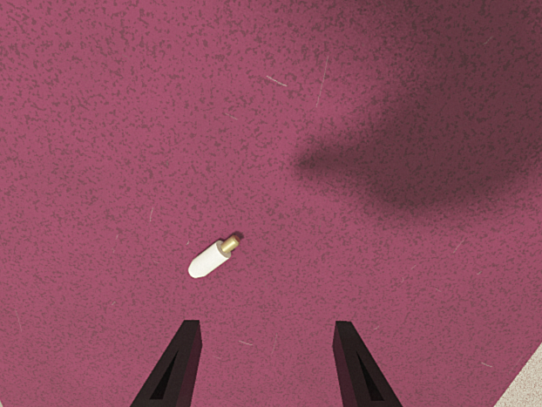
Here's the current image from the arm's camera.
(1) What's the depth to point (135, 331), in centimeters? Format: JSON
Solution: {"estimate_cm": 29.7}
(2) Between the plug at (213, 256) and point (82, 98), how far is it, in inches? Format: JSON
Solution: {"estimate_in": 5.2}
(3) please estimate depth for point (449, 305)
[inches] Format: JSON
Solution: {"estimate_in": 10.9}
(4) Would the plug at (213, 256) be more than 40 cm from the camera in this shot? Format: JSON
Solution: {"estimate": false}
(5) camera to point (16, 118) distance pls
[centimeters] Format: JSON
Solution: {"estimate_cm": 20.6}
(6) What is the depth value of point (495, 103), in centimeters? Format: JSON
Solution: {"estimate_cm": 19.9}
